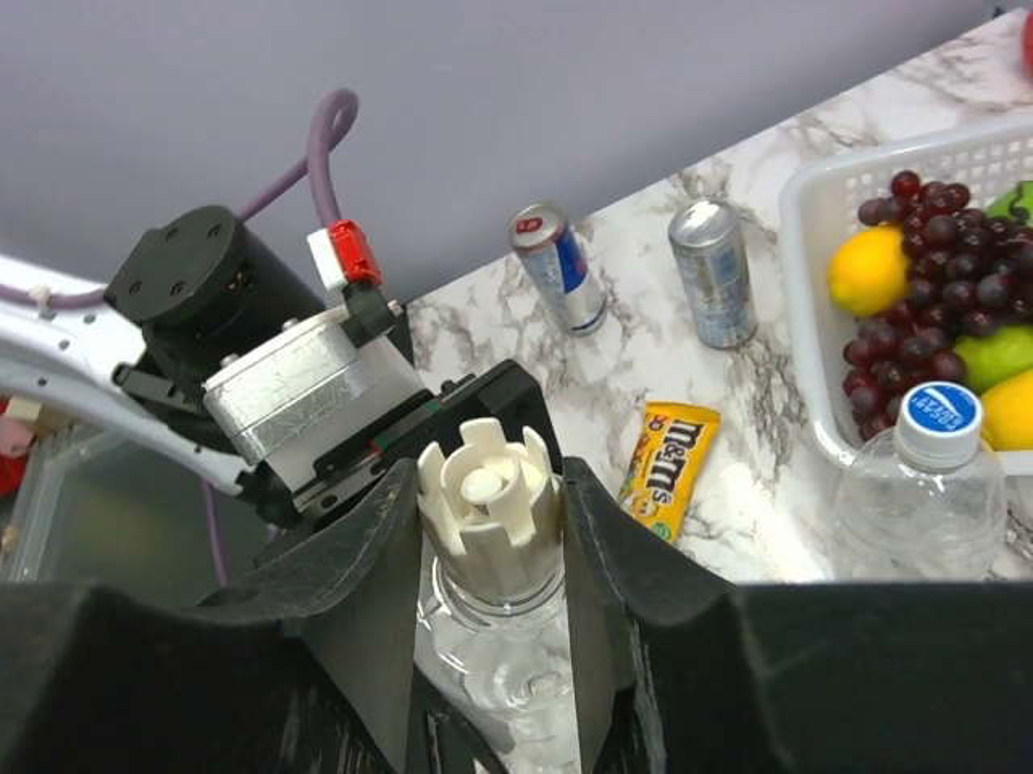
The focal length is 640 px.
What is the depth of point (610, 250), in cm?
67.4
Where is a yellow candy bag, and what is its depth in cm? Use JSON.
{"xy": [670, 468], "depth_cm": 49.8}
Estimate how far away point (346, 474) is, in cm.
22.0
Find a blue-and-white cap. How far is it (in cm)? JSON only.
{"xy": [936, 413], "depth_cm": 26.3}
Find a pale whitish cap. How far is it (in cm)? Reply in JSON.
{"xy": [488, 499], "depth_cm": 13.0}
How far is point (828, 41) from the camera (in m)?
0.651
